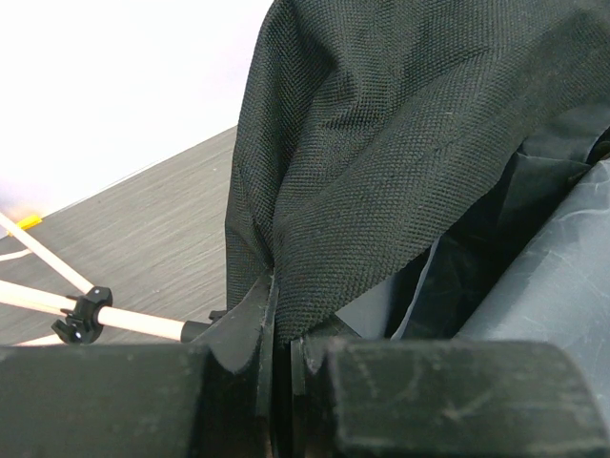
The 3D distance between pixel (334, 304) and pixel (140, 94) comes to 0.602 m.
Pixel (192, 323) lies at roughly 0.408 m from the camera.
In camera coordinates, pixel (514, 299) has a depth of 0.242 m.
The z-distance from the camera to pixel (94, 86) is 0.559 m.
Pixel (140, 94) has a depth from the camera of 0.598 m.
Comparing how far pixel (31, 326) and pixel (334, 304) are from the camera, the nearer is pixel (334, 304).
From the lens, pixel (336, 226) is about 0.099 m away.
